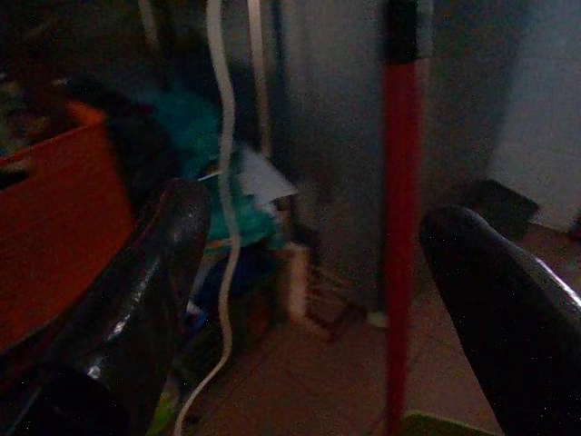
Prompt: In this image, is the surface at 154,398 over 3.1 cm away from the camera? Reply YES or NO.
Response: YES

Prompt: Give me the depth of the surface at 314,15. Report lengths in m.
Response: 0.553 m

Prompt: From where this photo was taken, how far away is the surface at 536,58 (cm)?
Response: 91.4 cm

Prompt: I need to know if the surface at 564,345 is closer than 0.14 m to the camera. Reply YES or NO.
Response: YES

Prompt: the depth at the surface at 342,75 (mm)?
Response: 577 mm

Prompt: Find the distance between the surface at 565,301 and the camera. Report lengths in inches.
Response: 2.4 in

